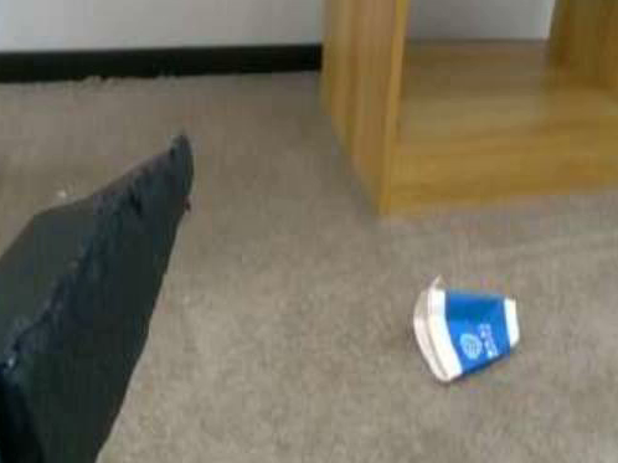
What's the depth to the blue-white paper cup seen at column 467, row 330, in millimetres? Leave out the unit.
727
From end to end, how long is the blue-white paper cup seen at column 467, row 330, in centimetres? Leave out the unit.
12.6
